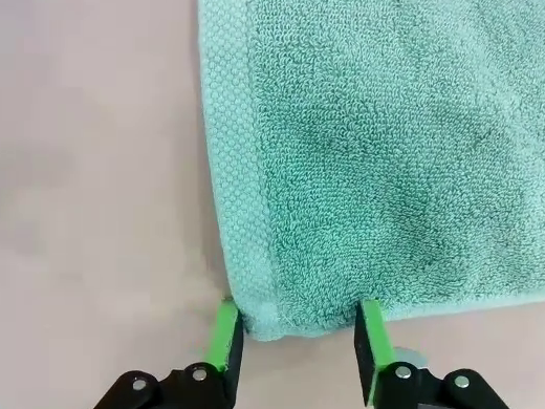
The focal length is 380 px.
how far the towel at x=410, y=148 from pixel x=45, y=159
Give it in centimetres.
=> About 14.0 centimetres.
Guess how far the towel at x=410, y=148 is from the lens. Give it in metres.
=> 0.134 metres from the camera.
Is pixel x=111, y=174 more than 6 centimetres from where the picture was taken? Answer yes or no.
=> Yes.
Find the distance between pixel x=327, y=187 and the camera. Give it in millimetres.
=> That's 138 millimetres.
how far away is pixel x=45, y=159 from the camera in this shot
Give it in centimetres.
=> 12.9 centimetres.
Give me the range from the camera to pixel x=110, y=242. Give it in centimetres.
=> 14.2 centimetres or so.
